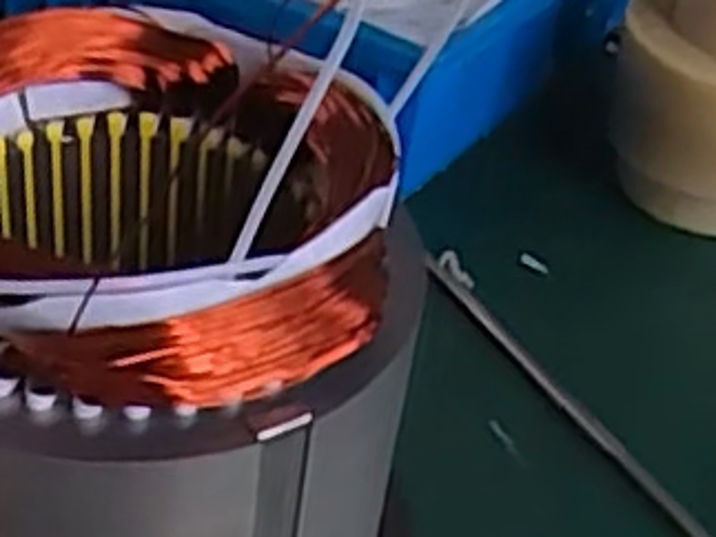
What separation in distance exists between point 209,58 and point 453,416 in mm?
198

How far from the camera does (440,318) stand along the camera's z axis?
559 millimetres

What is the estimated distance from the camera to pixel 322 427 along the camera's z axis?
0.978 ft

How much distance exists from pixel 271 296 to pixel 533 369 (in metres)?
0.28

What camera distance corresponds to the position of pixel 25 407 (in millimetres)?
286

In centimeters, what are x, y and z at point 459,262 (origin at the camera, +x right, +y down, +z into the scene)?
(4.5, -0.2, 58.1)

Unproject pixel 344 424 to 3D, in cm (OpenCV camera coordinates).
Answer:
(-0.3, 3.7, 30.7)

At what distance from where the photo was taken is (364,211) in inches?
11.88

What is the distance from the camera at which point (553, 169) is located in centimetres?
66.5

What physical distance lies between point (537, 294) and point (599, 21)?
0.28 metres

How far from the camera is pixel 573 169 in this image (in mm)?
661

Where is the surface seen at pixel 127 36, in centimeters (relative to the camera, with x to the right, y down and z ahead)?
(-6.4, -6.4, 36.1)

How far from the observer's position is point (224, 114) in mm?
373

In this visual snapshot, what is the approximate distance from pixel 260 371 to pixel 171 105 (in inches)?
4.57

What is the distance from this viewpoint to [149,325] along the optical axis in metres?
0.27

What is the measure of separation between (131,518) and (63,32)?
14.2 cm

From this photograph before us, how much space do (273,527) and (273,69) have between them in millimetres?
125

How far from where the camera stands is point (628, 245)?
24.44 inches
